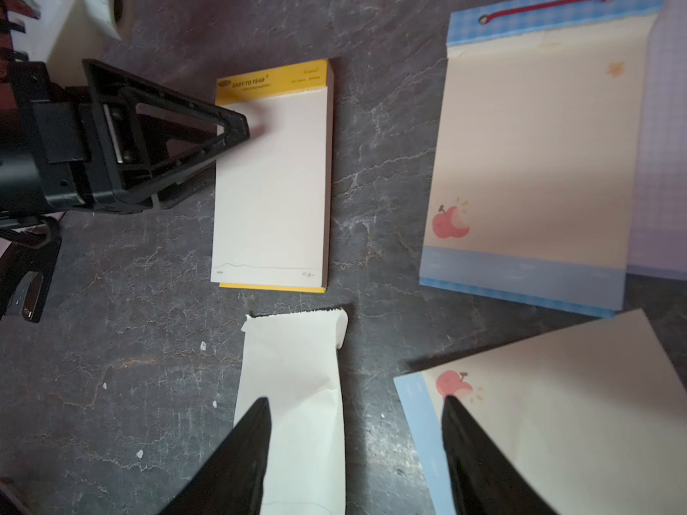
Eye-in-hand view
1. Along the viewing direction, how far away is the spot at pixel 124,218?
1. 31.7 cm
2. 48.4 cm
1. 31.7 cm
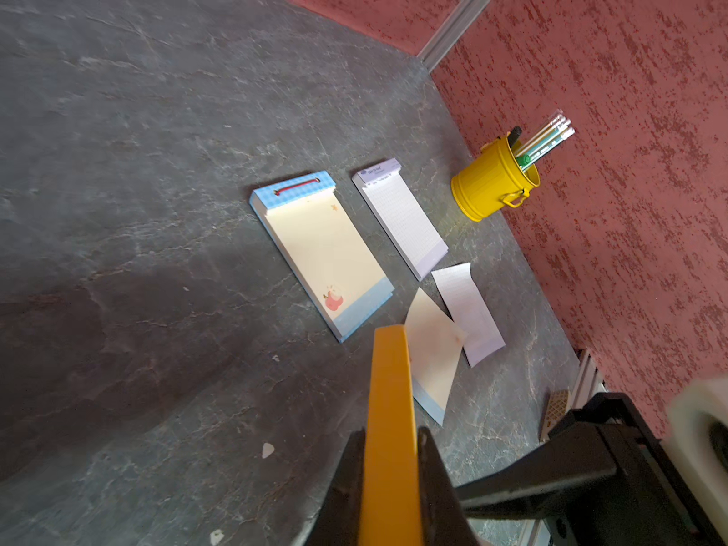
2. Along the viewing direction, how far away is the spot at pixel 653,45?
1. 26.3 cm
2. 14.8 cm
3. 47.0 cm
3. 47.0 cm
